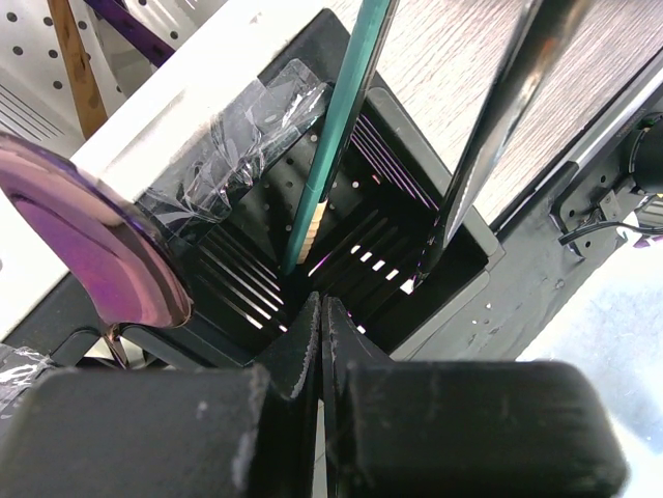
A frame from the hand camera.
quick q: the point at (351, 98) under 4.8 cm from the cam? Nope
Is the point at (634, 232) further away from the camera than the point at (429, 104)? Yep
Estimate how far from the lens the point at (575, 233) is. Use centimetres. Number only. 34.6
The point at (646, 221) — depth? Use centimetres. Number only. 38.3
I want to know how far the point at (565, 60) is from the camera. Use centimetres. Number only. 30.0
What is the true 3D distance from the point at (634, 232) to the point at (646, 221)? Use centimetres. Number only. 1.5
